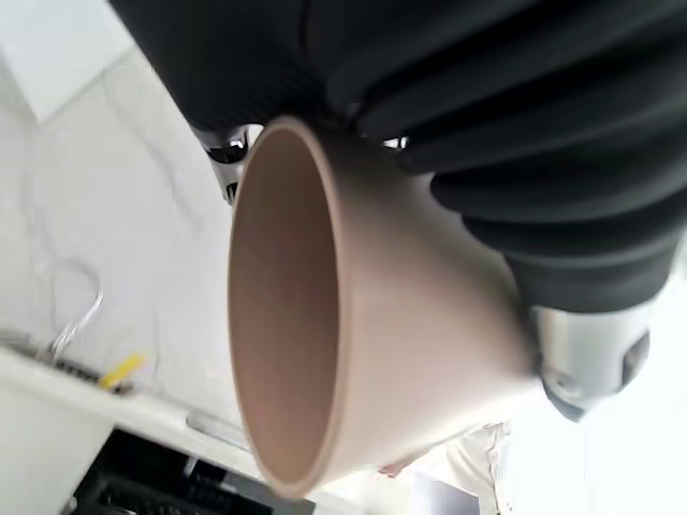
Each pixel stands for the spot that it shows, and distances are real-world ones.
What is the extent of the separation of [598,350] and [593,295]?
0.67 inches

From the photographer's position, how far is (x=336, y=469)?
2.82 inches

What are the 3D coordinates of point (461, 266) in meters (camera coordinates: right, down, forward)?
(0.025, -0.003, 0.075)

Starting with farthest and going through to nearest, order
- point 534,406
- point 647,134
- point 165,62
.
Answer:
1. point 534,406
2. point 165,62
3. point 647,134

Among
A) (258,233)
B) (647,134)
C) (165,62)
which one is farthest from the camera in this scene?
(258,233)

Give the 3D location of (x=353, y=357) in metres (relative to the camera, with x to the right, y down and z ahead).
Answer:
(0.001, 0.015, 0.062)

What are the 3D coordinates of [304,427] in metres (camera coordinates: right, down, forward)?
(-0.015, 0.051, 0.114)

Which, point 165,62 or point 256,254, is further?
point 256,254

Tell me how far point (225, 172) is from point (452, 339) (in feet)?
0.324

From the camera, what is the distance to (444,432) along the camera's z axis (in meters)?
0.080

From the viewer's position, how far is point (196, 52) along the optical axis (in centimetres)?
6.2

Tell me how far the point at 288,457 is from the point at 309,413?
1.8 centimetres

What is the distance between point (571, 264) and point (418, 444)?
0.051 metres

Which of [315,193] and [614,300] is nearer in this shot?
[614,300]

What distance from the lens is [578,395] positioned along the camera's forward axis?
0.080m

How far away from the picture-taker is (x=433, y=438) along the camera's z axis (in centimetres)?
7.9

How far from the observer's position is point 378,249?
6.6 cm

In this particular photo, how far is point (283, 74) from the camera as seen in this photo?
0.068m

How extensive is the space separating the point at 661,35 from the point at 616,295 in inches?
1.62

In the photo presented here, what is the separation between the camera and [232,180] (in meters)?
0.128

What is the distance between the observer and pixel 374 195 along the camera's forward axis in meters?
0.069

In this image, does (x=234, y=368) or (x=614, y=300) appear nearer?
(x=614, y=300)

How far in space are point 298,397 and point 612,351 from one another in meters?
0.095
